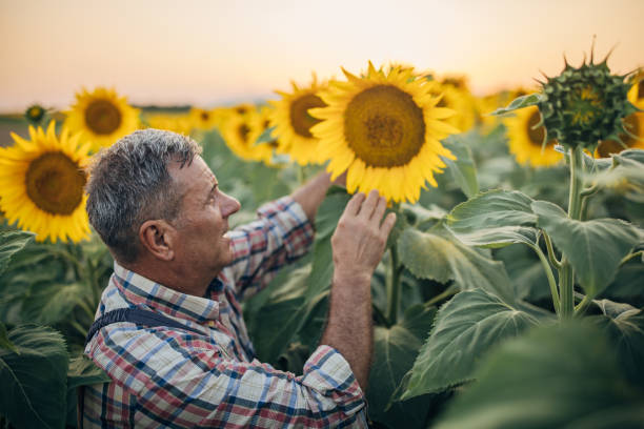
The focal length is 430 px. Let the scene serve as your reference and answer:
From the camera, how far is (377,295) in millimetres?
2830

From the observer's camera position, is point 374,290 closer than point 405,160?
No

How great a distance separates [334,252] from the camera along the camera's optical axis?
1.85m

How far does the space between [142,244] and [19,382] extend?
627mm

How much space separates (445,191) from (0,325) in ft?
12.4

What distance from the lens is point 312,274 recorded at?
1970 mm

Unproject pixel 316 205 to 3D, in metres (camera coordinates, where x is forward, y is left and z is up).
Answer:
(2.50, 0.03, 0.05)

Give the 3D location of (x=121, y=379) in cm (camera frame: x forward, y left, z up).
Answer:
(149, 69, -56)

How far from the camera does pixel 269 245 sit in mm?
2441

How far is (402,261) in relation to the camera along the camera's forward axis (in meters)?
1.95

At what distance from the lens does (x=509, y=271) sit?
3.08 m

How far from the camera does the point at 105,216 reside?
180 cm

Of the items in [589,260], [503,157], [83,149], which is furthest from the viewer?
[503,157]

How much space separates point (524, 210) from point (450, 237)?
2.41 ft

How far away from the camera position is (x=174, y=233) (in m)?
1.84

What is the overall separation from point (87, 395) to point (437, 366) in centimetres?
127

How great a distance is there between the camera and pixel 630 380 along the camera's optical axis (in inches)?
42.4

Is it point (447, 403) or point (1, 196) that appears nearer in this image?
point (447, 403)

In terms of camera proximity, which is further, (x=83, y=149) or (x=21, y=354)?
(x=83, y=149)

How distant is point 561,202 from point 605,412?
341cm

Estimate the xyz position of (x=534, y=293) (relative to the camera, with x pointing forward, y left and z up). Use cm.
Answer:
(285, -139, -52)

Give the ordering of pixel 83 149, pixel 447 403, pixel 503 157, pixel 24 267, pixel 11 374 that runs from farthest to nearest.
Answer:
pixel 503 157 → pixel 24 267 → pixel 83 149 → pixel 447 403 → pixel 11 374

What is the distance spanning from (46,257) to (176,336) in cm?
196
